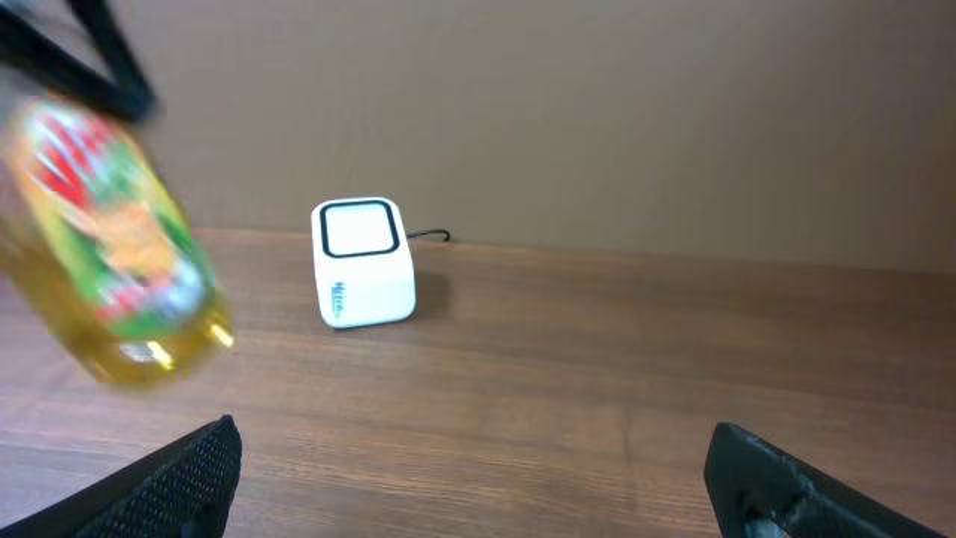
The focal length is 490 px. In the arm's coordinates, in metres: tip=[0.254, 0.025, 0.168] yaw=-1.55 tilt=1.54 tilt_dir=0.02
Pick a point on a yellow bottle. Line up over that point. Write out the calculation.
Yellow bottle: at (105, 262)
Spot straight below the gripper: below the picture
Offset right in the picture ≈ -0.138 m
Offset up in the picture ≈ 0.092 m
Picture right, in the arm's axes = (cos(yaw), sin(yaw)) = (cos(-1.55), sin(-1.55)) = (0.021, -1.000)
Picture up, in the arm's axes = (-sin(yaw), cos(yaw)) = (1.000, 0.021)
Move = offset right · picture right + offset up · picture up = -0.138 · (0.021, -1.000) + 0.092 · (1.000, 0.021) = (0.089, 0.140) m
New position = tip + move = (0.254, 0.025) + (0.089, 0.140) = (0.343, 0.165) m
Distance to move = √(0.089² + 0.140²) = 0.166 m
Already lined up (within 0.02 m)? 0.166 ≥ 0.02, so no
